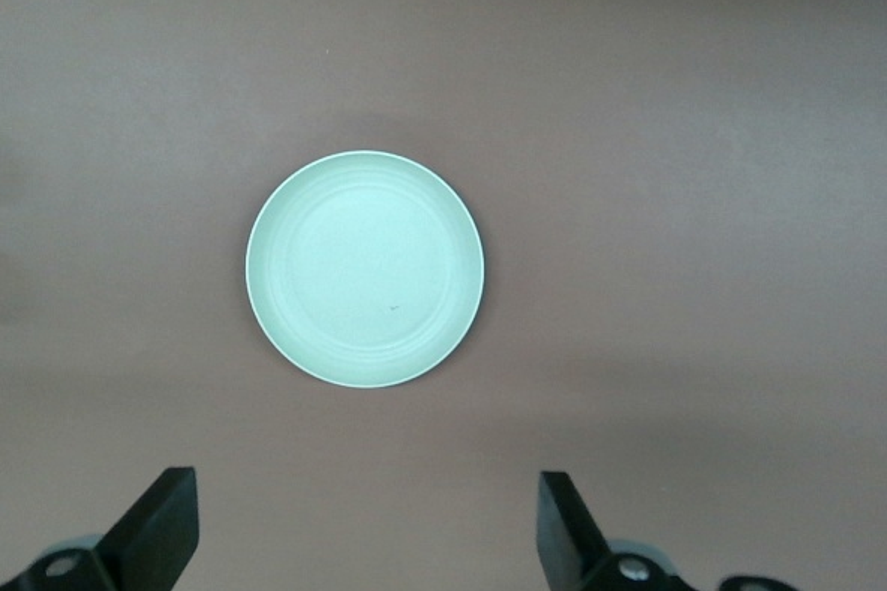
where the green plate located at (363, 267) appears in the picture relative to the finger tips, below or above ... above
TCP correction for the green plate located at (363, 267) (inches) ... 1.3 left, 0.7 up
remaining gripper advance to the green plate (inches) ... 16.2
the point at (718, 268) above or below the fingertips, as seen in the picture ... above
